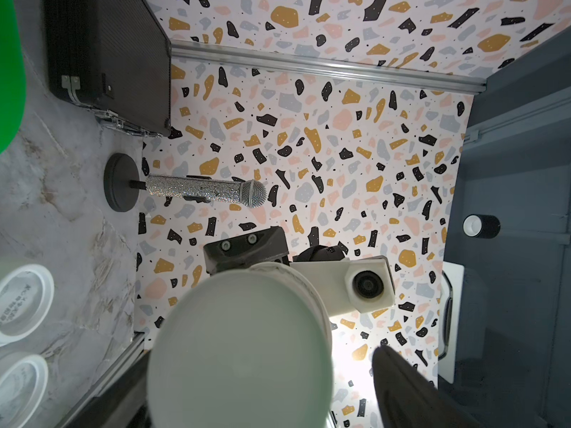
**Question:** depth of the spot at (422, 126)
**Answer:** About 31.1 inches.

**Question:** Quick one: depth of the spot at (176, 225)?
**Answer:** Maybe 26.2 inches.

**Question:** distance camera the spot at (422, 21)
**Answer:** Around 22.8 inches.

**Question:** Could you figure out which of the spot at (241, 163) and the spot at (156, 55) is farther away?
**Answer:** The spot at (241, 163) is deeper.

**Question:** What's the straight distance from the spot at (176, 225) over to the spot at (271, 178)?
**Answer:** The distance is about 11.9 inches.

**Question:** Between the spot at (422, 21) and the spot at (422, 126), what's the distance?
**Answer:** Estimated: 11.2 inches.

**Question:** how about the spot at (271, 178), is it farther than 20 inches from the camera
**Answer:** yes

